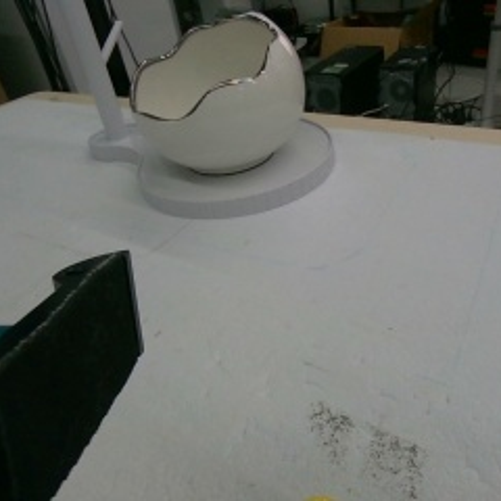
I'm curious how wide the white eggshell-shaped bowl is.
1. 22.3 cm
2. 40.8 cm
3. 74.8 cm
4. 12.2 cm
=> 4
